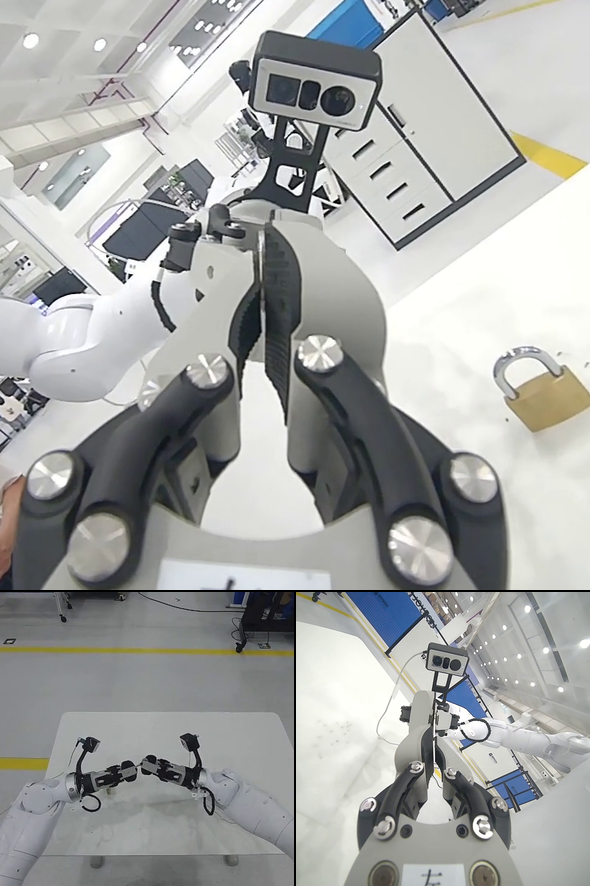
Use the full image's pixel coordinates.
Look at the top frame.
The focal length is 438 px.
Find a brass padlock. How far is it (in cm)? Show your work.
Pixel: (548, 402)
Endpoints: (511, 410), (564, 366)
Size in the image = √((564 - 511)² + (410 - 366)²) = 69 px
Actual size ≈ 4.2 cm
Depth = focal length · actual size / size in the image = 438 · 4.2 / 69 = 26.7 cm
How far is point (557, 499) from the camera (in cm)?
23.8
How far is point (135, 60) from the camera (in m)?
6.001
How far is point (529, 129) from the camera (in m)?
2.183
